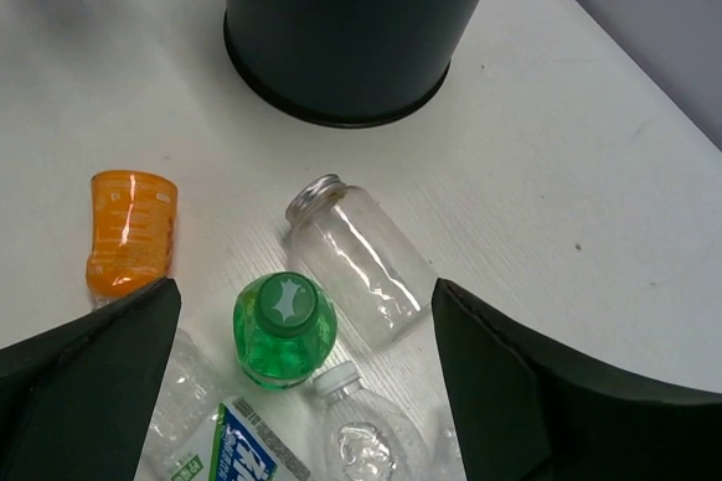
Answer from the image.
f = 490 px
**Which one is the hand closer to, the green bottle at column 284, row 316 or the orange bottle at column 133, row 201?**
The green bottle

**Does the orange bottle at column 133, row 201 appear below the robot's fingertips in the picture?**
No

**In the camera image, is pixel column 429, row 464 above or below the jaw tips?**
Below

